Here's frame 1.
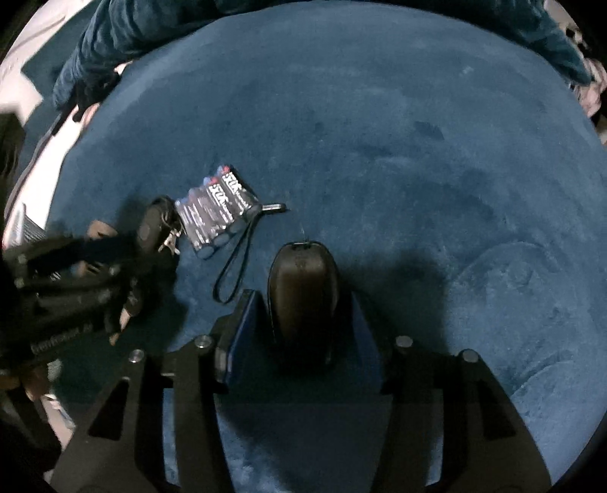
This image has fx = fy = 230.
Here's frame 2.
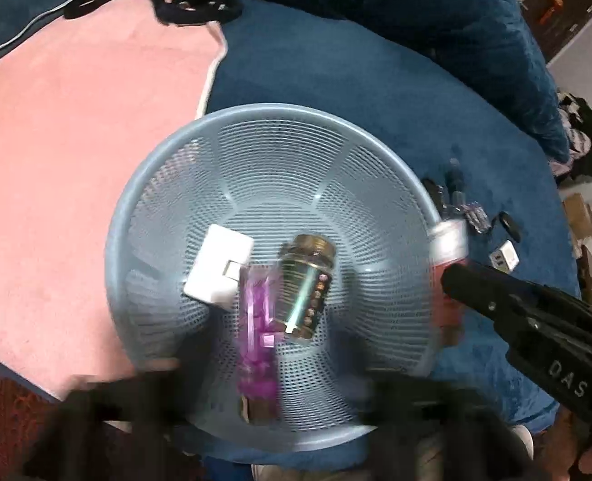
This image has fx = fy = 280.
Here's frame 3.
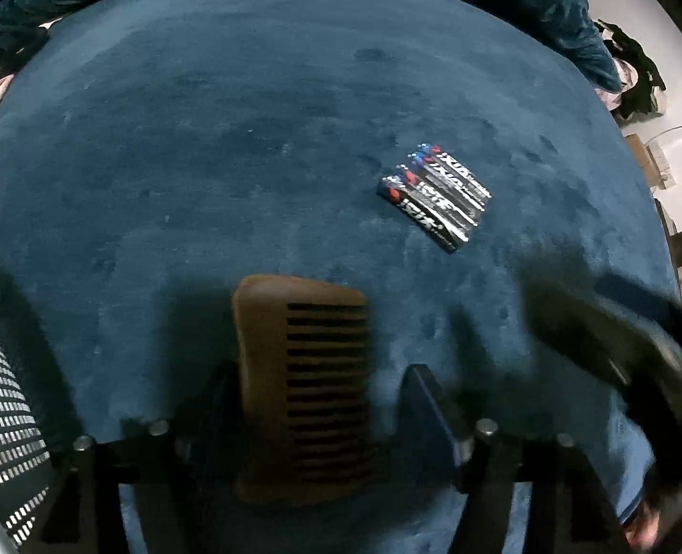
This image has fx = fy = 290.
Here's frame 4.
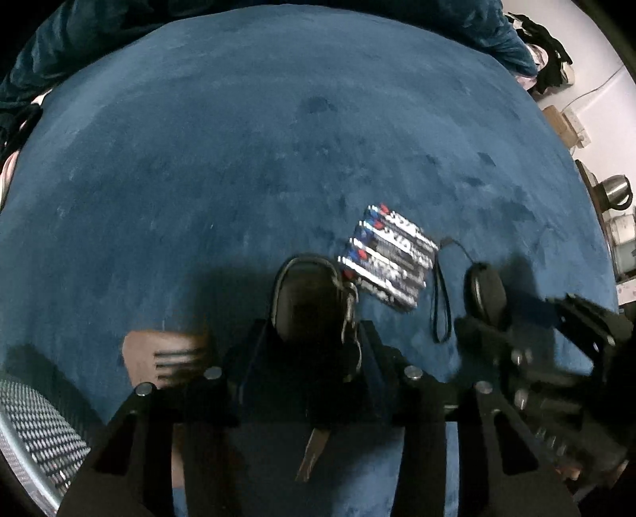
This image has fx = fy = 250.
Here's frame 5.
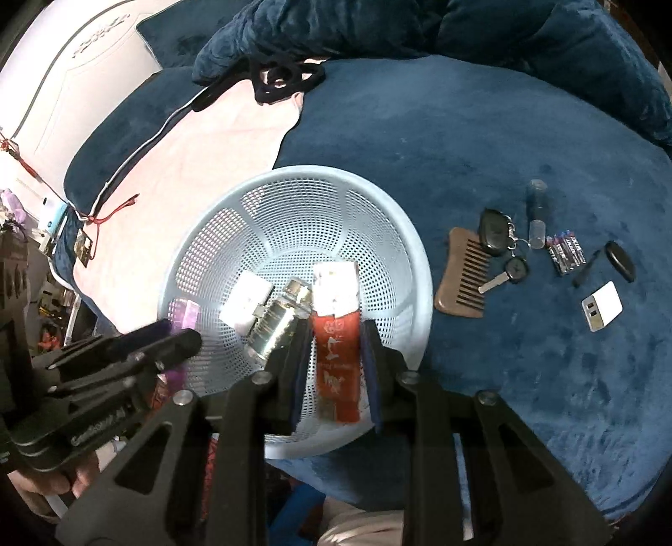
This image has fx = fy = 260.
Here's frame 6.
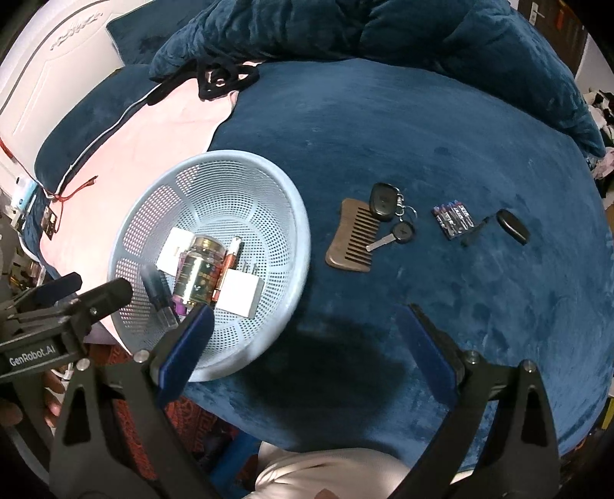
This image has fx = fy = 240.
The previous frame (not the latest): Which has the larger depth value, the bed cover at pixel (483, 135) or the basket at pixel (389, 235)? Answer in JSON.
{"answer": "bed cover"}
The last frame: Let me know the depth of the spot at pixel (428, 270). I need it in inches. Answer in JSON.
{"answer_in": 9.6}
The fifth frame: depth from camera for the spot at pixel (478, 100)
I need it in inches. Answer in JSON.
{"answer_in": 13.1}
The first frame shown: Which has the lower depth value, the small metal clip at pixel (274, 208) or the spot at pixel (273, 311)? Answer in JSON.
{"answer": "spot at pixel (273, 311)"}
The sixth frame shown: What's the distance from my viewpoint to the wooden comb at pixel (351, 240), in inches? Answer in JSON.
{"answer_in": 10.6}
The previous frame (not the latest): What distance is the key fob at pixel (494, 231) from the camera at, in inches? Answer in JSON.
{"answer_in": 9.1}
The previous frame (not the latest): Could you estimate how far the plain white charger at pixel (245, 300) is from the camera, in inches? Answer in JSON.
{"answer_in": 10.5}
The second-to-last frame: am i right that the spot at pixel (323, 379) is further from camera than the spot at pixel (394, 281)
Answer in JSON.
{"answer": false}
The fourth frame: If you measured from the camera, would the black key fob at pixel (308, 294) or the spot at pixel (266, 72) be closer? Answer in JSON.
{"answer": "black key fob at pixel (308, 294)"}
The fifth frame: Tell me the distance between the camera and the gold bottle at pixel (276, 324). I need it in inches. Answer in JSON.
{"answer_in": 8.5}
